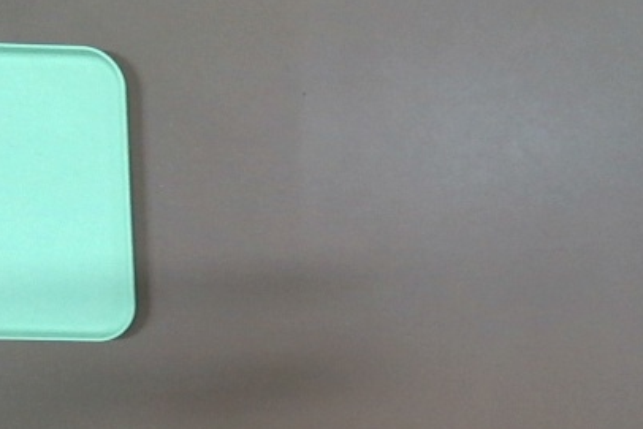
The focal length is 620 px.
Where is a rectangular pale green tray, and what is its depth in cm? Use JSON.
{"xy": [10, 201], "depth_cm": 56.0}
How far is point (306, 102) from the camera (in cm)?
55.4
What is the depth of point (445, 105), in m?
0.558
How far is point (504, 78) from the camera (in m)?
0.555
